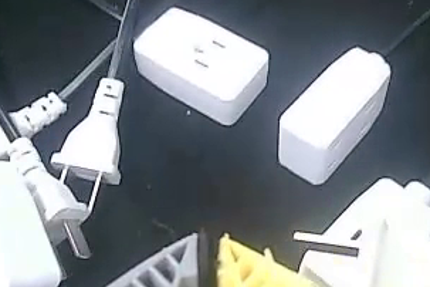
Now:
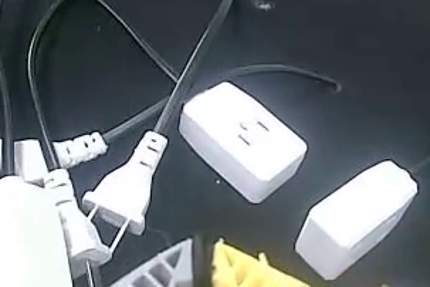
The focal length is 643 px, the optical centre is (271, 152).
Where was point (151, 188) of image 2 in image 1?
[118, 135]
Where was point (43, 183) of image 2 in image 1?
[7, 156]
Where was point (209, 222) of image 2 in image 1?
[186, 156]
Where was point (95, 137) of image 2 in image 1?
[52, 97]
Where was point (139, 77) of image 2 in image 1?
[87, 25]
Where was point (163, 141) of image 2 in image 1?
[120, 85]
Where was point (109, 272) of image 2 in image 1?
[91, 227]
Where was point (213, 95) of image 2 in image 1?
[162, 26]
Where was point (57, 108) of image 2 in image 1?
[11, 78]
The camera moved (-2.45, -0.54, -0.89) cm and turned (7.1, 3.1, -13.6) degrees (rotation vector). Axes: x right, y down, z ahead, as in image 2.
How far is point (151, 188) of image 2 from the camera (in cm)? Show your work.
Same point in image 1: (118, 135)
Lens distortion: small
Corrected for the turn = (118, 135) rotated by (-7.1, -3.1, 13.6) degrees = (80, 174)
Parallax in x = 80 − 151 = -71 px
Pixels from centre = 80 − 271 = -191 px
Depth = (focal length × move right − pixels from centre × move ahead) ÷ parallax = (643 × (-2.45) − (-191) × (-0.89)) ÷ (-71) = (-1575.35 − 169.99) ÷ (-71) = -1745.34 ÷ (-71) = 24.6 cm
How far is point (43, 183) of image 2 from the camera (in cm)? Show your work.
Same point in image 1: (7, 156)
Lens distortion: small
Corrected for the turn = (7, 156) rotated by (-7.1, -3.1, 13.6) degrees = (-38, 168)
Parallax in x = -38 − 43 = -81 px
Pixels from centre = -38 − 271 = -309 px
Depth = (focal length × move right − pixels from centre × move ahead) ÷ parallax = (643 × (-2.45) − (-309) × (-0.89)) ÷ (-81) = (-1575.35 − 275.01) ÷ (-81) = -1850.36 ÷ (-81) = 22.8 cm
